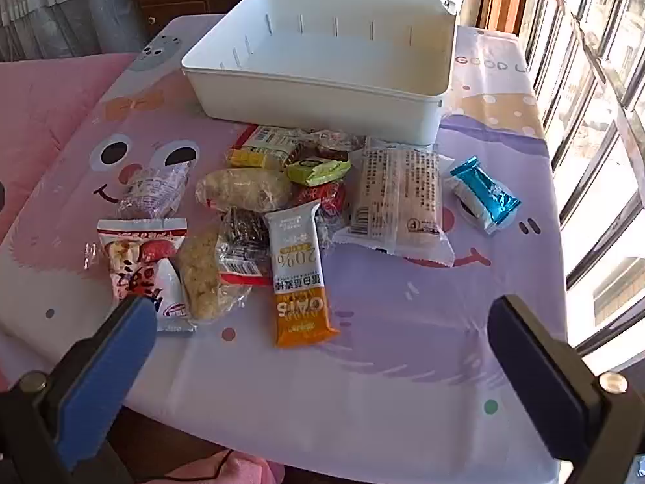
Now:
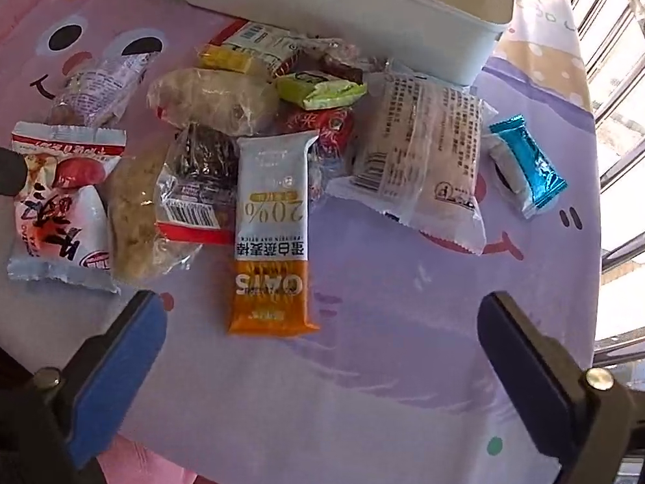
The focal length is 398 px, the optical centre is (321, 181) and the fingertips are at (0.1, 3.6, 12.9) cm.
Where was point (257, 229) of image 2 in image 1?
[287, 271]
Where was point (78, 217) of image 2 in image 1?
[159, 281]
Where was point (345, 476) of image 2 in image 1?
[375, 442]
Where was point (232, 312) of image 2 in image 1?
[277, 330]
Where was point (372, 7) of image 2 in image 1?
[346, 102]
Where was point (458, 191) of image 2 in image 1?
[424, 223]
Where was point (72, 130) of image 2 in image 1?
[144, 222]
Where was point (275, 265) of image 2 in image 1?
[302, 293]
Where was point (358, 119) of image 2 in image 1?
[348, 187]
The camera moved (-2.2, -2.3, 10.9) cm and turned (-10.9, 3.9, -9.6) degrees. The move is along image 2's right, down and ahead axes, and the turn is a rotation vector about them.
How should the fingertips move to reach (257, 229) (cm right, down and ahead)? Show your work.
In image 1: (287, 271)
Lens distortion: small
With the camera's turn undone = (287, 271) rotated by (10.9, -3.9, 9.6) degrees = (253, 186)
Shift in y = 186 - 229 = -43 px
Pixels from centre = 186 - 181 = 5 px
Depth = (focal length · move down - pixels from centre · move ahead) / shift = (398 · (-2.3) - 5 · 10.9) / (-43) = (-915.4 - 54.5) / (-43) = -969.9 / (-43) = 22.6 cm
Right of the camera = (x - centre x) · depth / focal length = (257 - 321) · 22.6 / 398 = -3.6 cm
Down from the camera = (y - centre y) · depth / focal length = (229 - 181) · 22.6 / 398 = 2.7 cm
From the fingertips = (right, down, depth) - fingertips = (-3.6, 2.7, 22.6) - (0.1, 3.6, 12.9) = (-3.7, -0.9, 9.7) cm
Would the fingertips close on that exact spot? no
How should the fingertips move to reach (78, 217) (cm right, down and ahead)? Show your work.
In image 1: (159, 281)
Lens distortion: too large to triangulate
Estimated depth ≈ 21.4 cm
Right of the camera ≈ -15.2 cm
Down from the camera ≈ 2.3 cm
From the fingertips = (right, down, depth) - fingertips = (-15.2, 2.3, 21.4) - (0.1, 3.6, 12.9) = (-15.3, -1.3, 8.5) cm
Would the fingertips close on that exact spot? no
